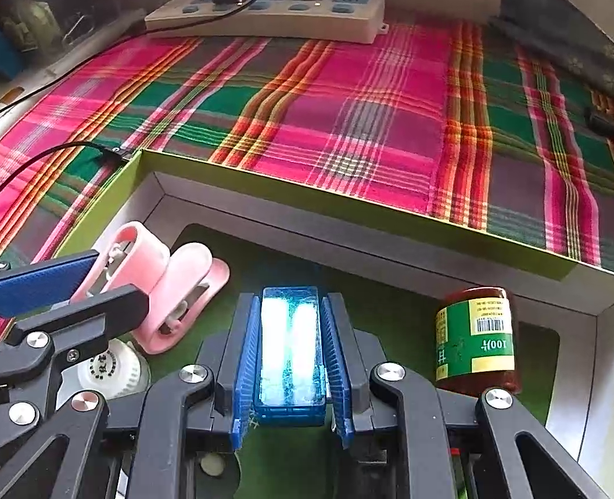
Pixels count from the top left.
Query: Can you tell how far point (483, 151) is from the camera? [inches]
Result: Looks like 7.5 inches.
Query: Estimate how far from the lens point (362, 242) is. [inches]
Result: 5.8 inches from the camera.
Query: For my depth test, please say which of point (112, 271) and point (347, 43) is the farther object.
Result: My answer is point (347, 43).
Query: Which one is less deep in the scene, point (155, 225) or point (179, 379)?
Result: The nearer one is point (179, 379).
